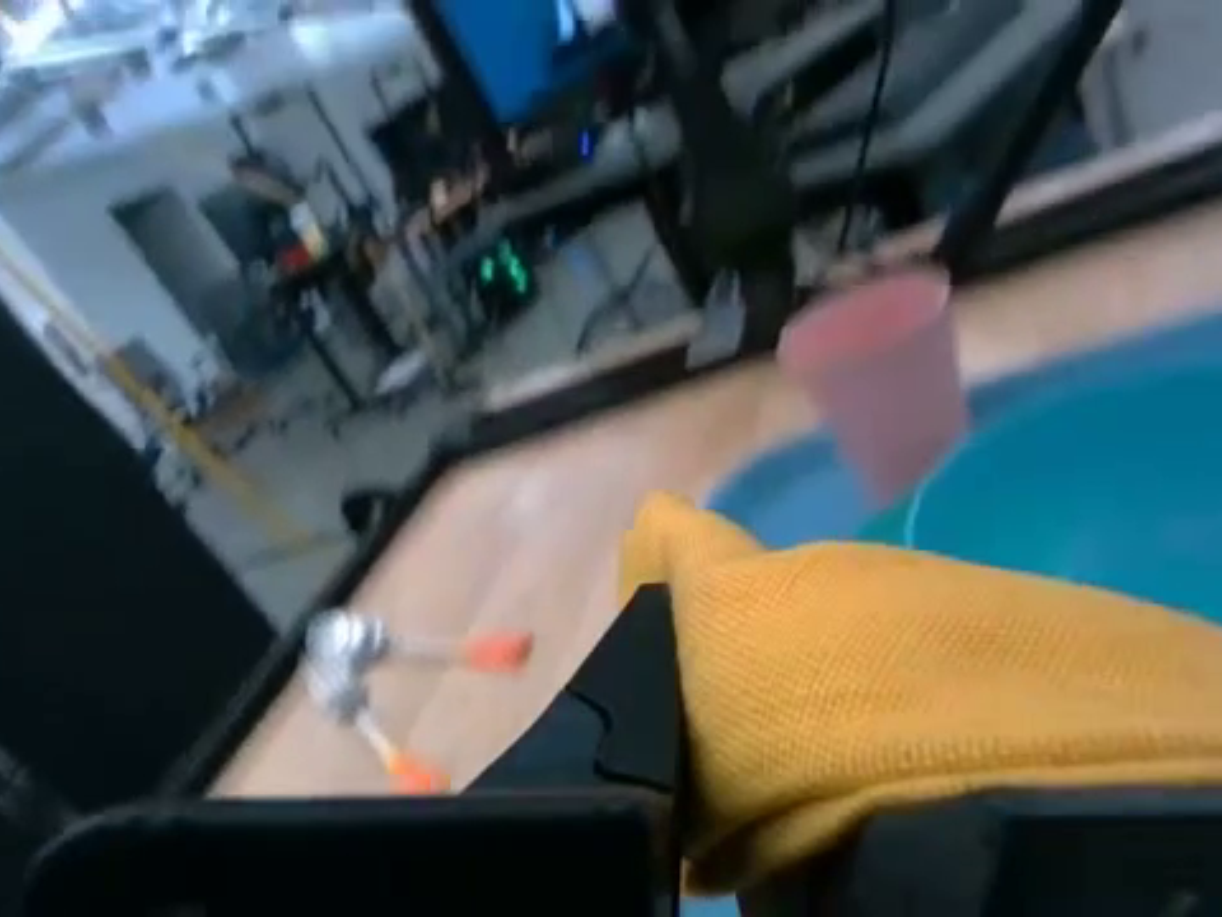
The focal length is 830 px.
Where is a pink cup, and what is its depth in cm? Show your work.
Position in the image: (894, 365)
Opposite edges: (828, 418), (953, 340)
Size in the image = √((953 - 828)² + (418 - 340)²) = 147 px
Real size ≈ 6.5 cm
Distance = focal length · real size / size in the image = 830 · 6.5 / 147 = 36.7 cm
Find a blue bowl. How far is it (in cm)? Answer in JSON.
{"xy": [1195, 487], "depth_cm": 28.2}
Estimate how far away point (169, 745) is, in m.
2.234
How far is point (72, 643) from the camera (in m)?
2.102
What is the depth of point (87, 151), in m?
4.338
